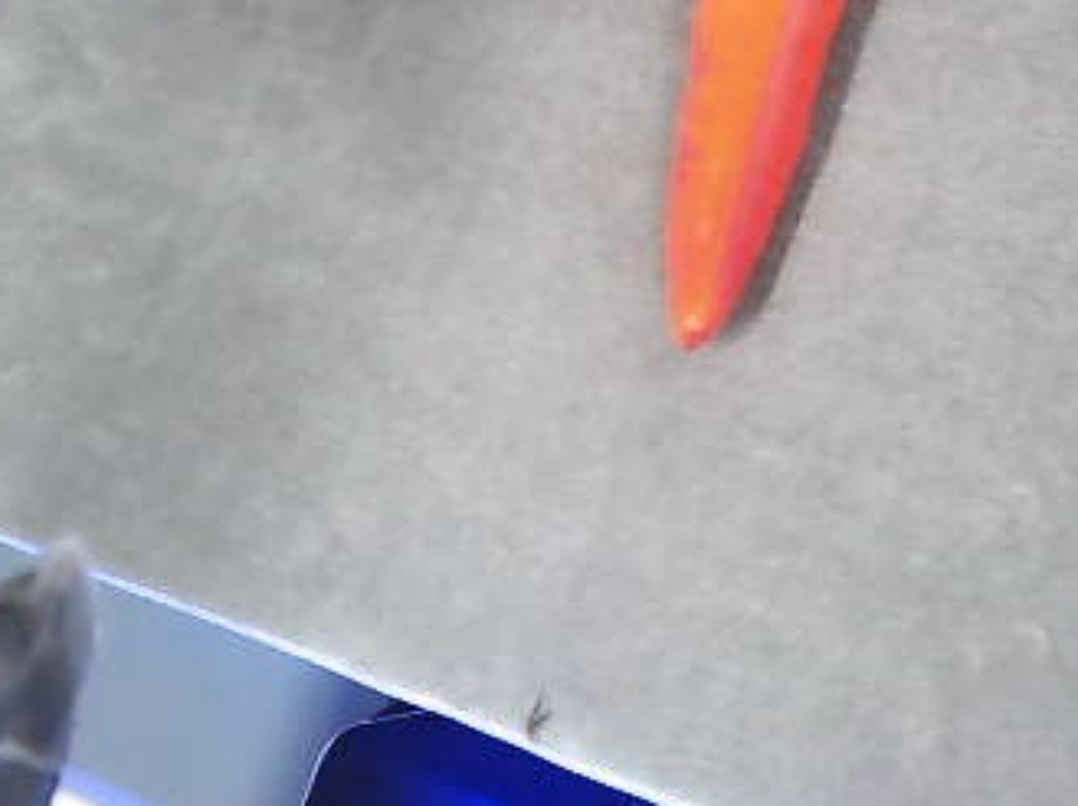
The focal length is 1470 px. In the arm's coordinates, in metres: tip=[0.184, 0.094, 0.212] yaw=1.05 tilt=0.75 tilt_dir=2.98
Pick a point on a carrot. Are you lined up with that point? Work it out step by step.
Carrot: at (781, 21)
Going straight down, the gripper lands at: (895, 719)
Offset right in the image ≈ -0.015 m
Offset up in the image ≈ 0.152 m
Image right, in the arm's axes = (cos(yaw), sin(yaw)) = (cos(1.05), sin(1.05)) = (0.498, 0.867)
Image up, in the arm's axes = (-sin(yaw), cos(yaw)) = (-0.867, 0.498)
Move = offset right * image right + offset up * image up = -0.015 * (0.498, 0.867) + 0.152 * (-0.867, 0.498) = (-0.139, 0.063) m
New position = tip + move = (0.184, 0.094) + (-0.139, 0.063) = (0.045, 0.157) m
Length of the move = sqrt((-0.139)^2 + 0.063^2) = 0.153 m
Lined up (within 0.02 m)? 0.153 >= 0.02, so no
